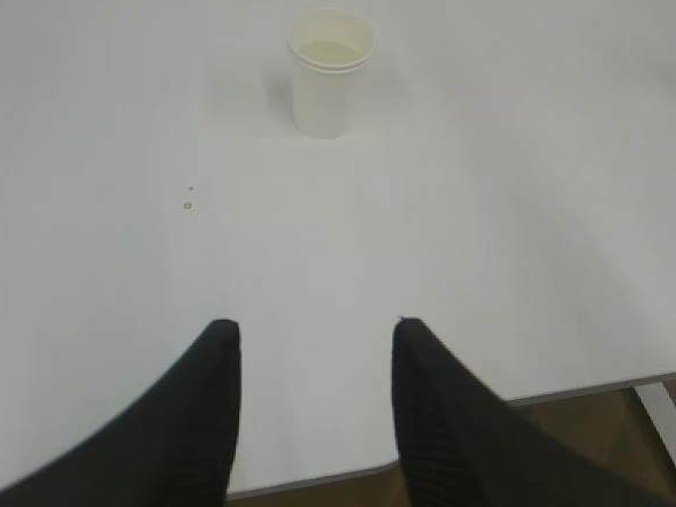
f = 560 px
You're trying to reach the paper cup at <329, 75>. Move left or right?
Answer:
Right.
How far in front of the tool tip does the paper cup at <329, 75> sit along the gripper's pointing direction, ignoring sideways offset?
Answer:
33.7 cm.
